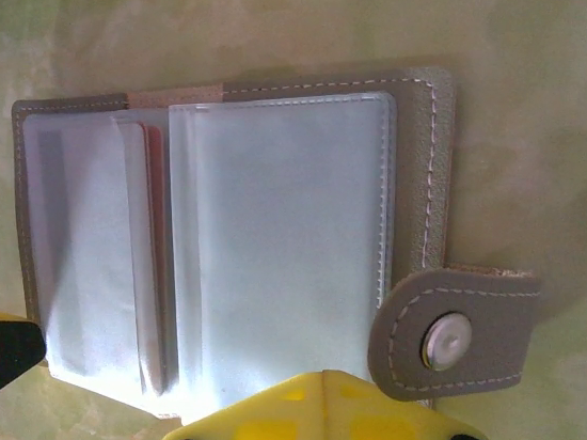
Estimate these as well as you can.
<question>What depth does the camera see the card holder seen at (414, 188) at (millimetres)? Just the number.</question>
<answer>89</answer>
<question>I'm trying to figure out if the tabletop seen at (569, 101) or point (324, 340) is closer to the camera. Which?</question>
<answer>tabletop seen at (569, 101)</answer>
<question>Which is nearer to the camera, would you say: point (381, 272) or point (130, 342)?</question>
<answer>point (381, 272)</answer>
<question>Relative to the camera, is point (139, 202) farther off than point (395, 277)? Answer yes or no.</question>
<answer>Yes.</answer>
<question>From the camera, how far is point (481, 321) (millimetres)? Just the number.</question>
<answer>66</answer>
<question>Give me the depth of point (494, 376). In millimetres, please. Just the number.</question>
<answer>71</answer>
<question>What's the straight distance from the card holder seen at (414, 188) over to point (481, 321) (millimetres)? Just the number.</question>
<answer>33</answer>
